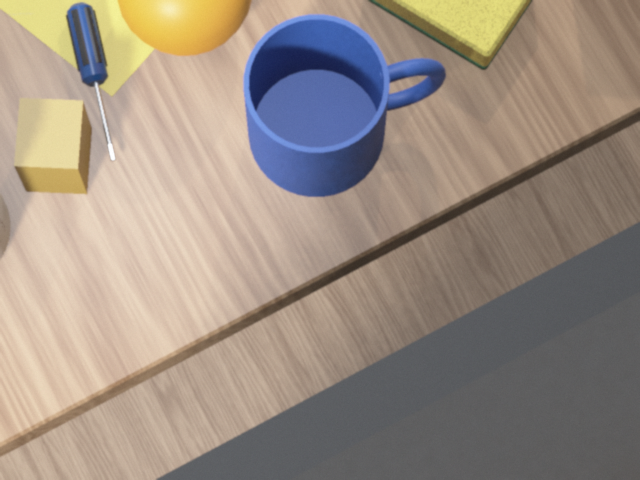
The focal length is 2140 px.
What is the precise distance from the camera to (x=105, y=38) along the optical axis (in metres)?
1.302

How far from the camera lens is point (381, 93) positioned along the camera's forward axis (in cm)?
123.5

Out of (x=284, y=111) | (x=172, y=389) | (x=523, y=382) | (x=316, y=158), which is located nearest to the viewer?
(x=523, y=382)

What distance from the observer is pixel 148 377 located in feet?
4.172

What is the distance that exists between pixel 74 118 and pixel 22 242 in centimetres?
8.7

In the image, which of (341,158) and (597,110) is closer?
(341,158)

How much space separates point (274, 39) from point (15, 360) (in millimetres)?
241

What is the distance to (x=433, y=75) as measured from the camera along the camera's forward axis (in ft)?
4.026

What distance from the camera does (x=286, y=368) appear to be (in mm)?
1869

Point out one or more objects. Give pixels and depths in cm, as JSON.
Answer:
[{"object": "block", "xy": [53, 146], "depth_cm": 123.0}]

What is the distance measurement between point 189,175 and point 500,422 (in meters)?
0.506

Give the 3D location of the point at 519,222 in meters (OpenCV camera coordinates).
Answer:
(0.177, -0.016, 1.903)

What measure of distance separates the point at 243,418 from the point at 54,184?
0.632 metres

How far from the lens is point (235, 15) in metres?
1.252

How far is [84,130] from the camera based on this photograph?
125.0cm

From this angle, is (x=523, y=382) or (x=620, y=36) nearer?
(x=523, y=382)

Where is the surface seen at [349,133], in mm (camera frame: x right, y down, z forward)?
(18, -64, 1283)

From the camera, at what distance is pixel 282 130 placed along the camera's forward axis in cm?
128.3
